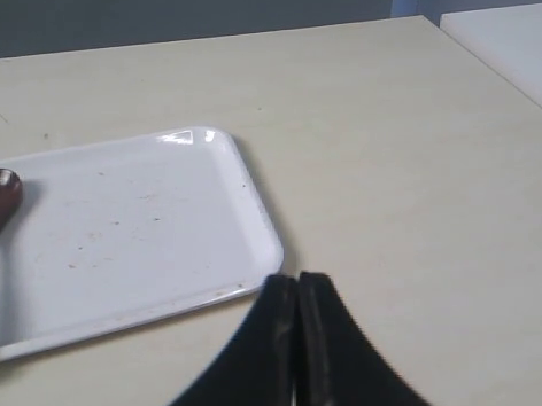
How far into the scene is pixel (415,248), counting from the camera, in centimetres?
It's 37.8 cm away.
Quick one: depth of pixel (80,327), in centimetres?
33.4 cm or so.
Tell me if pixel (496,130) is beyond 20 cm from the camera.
Yes.
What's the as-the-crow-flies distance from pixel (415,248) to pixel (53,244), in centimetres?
24.2 cm or so.
